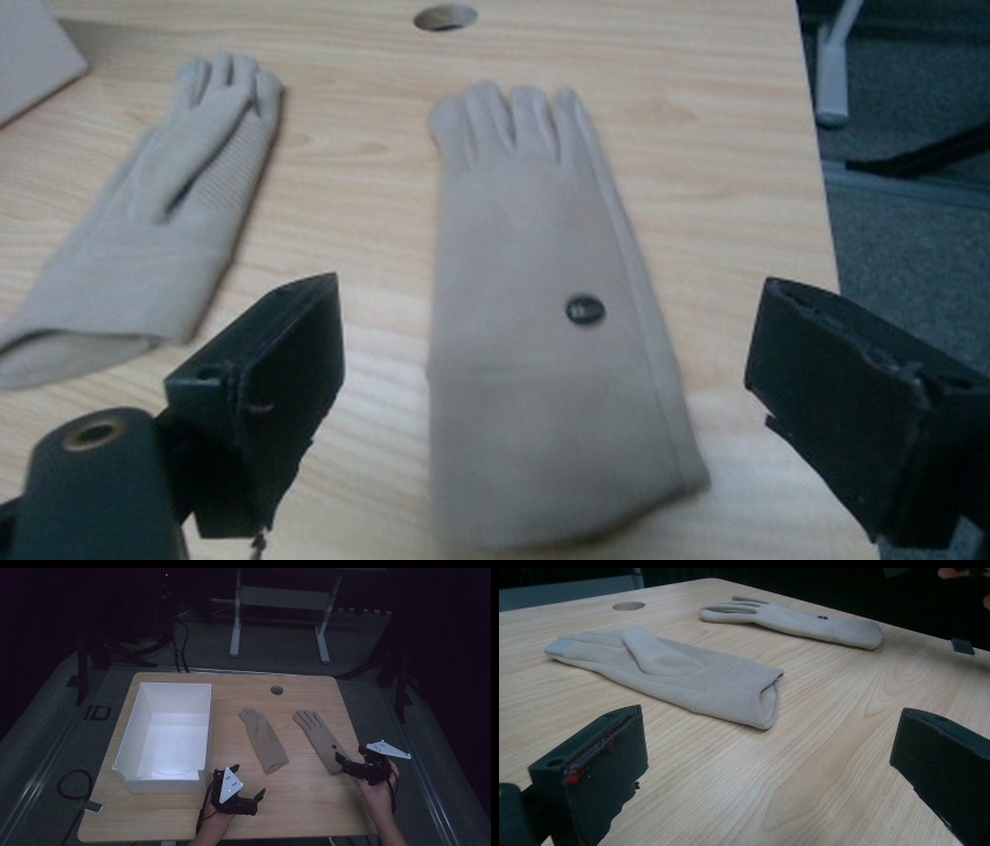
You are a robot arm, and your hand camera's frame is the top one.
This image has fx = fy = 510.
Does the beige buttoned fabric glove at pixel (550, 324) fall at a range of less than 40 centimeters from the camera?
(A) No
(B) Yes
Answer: B
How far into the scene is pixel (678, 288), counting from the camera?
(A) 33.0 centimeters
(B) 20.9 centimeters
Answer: B
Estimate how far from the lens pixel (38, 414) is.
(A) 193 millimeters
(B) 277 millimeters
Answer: A
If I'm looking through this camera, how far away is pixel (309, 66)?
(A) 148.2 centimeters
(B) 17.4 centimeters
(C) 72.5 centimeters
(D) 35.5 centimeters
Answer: D
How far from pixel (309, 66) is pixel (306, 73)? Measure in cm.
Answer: 1.0 centimeters
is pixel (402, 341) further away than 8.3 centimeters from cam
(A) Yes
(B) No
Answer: A
